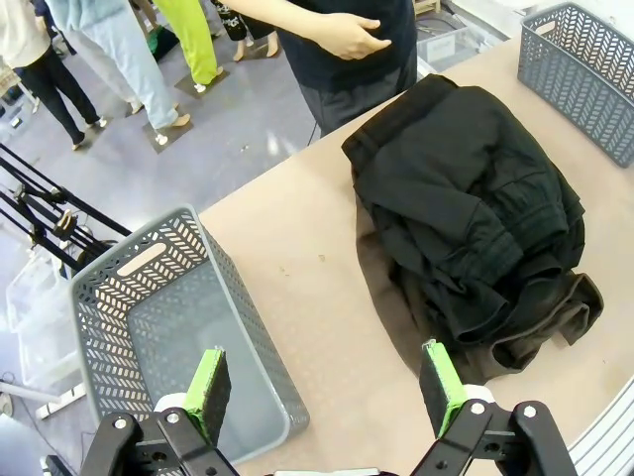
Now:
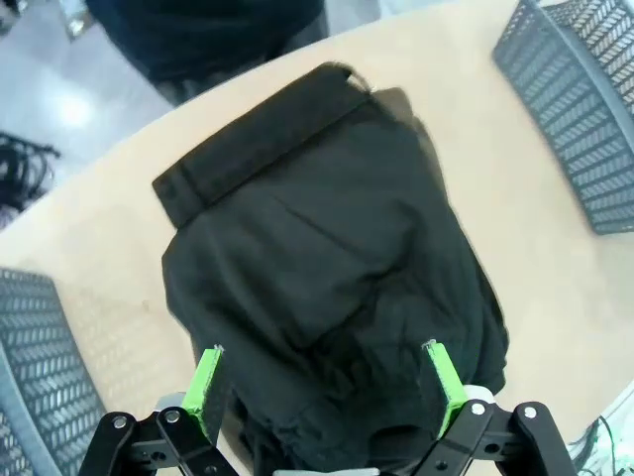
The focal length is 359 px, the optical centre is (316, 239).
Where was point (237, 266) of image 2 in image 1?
[415, 155]
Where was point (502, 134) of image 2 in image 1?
[537, 120]
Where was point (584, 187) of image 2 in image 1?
[600, 136]
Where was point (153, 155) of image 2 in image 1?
[313, 161]
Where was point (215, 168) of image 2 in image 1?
[384, 126]
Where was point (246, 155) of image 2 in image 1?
[400, 118]
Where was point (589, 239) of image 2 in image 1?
[617, 170]
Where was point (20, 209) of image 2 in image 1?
hidden
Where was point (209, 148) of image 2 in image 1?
[379, 117]
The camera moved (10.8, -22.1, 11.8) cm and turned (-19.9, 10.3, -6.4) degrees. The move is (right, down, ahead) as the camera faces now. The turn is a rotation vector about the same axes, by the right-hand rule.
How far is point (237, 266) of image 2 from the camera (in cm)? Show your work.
In image 1: (415, 155)
Lens distortion: small
Without the rotation = (415, 155) rotated by (19.9, -10.3, 6.4) degrees = (374, 22)
Shift in y = 22 - 266 = -244 px
Pixels from centre = 22 - 239 = -217 px
Depth = (focal length × move down - pixels from centre × move ahead) / shift = (359 × (-22.1) - (-217) × 11.8) / (-244) = (-7933.9 - (-2560.6)) / (-244) = -5373.3 / (-244) = 22.0 cm
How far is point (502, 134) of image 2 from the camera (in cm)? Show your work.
In image 1: (537, 120)
Lens distortion: too large to triangulate
Depth ≈ 36.7 cm
